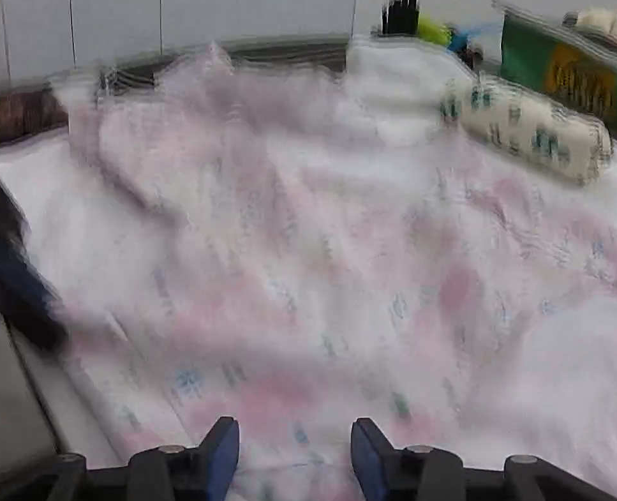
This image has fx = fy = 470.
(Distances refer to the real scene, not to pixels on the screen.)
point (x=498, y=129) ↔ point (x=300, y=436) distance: 39.0 centimetres
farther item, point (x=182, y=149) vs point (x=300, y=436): point (x=182, y=149)
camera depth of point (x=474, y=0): 243.5 centimetres
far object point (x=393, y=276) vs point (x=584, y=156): point (x=584, y=156)
